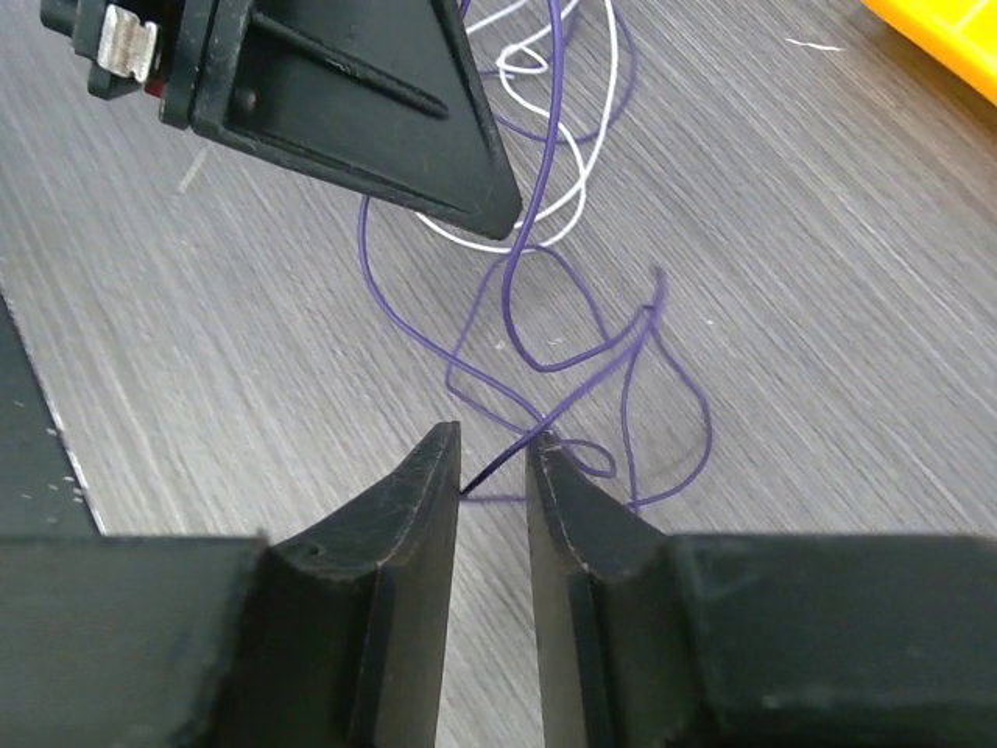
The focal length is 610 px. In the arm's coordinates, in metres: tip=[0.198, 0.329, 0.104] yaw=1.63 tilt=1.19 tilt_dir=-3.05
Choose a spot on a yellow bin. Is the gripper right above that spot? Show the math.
Yellow bin: pixel (954, 30)
Spot straight below the gripper: (509, 493)
Gap right in the image ≈ 0.173 m
Gap up in the image ≈ 0.170 m
Image right, in the arm's axes = (cos(yaw), sin(yaw)) = (cos(1.63), sin(1.63)) = (-0.059, 0.998)
Image up, in the arm's axes = (-sin(yaw), cos(yaw)) = (-0.998, -0.059)
Move = gap right × image right + gap up × image up = 0.173 × (-0.059, 0.998) + 0.170 × (-0.998, -0.059) = (-0.180, 0.163) m
New position = tip + move = (0.198, 0.329) + (-0.180, 0.163) = (0.018, 0.492) m
Length of the move = √((-0.180)² + 0.163²) = 0.243 m
Lined up (within 0.02 m)? 0.243 ≥ 0.02, so no
